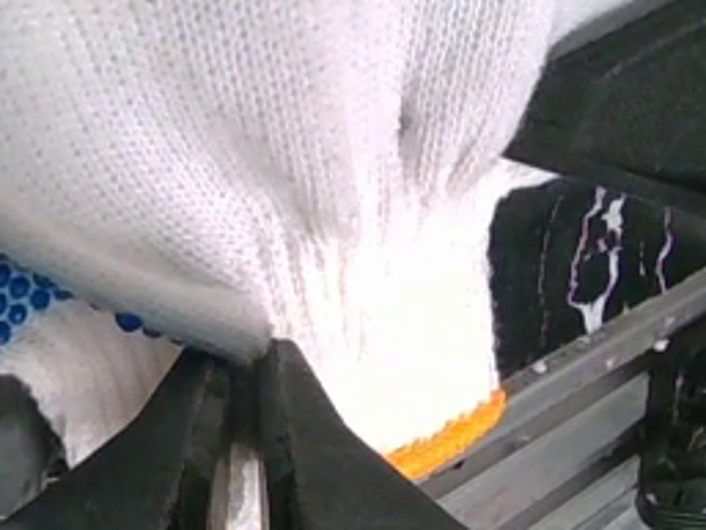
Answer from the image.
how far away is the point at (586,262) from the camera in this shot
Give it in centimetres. ~30.1 cm
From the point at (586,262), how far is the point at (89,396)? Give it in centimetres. ~16.4 cm
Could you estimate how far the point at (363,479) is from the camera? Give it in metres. ~0.095 m
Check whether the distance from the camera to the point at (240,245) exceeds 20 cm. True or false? false
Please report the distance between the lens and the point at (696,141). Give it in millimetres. ~166 mm
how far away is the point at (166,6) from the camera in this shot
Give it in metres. ~0.116 m
